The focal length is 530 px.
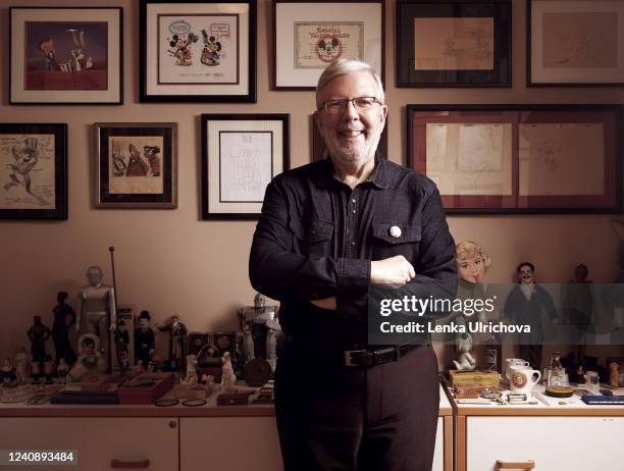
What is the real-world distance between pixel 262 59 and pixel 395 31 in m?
0.57

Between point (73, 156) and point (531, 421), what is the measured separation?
2.04 m

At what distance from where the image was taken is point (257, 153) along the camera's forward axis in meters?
2.21

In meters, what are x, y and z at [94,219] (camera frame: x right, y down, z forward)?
(-0.92, -0.07, 2.23)

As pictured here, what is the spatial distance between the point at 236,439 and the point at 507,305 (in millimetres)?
1195

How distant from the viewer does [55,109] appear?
223 centimetres

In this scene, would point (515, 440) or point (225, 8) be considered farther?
point (225, 8)

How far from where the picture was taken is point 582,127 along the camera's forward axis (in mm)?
2184

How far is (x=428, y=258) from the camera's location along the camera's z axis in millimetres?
1443

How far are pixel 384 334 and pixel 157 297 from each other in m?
1.19

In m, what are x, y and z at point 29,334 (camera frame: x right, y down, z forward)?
(-1.14, 0.40, 2.14)

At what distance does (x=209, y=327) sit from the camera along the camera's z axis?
224 centimetres

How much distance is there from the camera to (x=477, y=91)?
2199 mm

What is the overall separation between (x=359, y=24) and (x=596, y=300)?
1.49 m

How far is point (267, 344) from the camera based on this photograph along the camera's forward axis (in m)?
2.08

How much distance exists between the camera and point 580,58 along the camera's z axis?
2191 millimetres

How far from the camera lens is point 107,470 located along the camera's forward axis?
5.94 feet

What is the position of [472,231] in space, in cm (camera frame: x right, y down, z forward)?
(67, -1, 221)

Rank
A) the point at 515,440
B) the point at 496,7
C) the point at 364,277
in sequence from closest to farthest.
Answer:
the point at 364,277
the point at 515,440
the point at 496,7

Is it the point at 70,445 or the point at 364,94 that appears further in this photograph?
the point at 70,445

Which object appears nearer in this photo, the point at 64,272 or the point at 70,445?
the point at 70,445

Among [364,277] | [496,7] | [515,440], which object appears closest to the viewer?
[364,277]

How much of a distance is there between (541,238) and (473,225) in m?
0.29
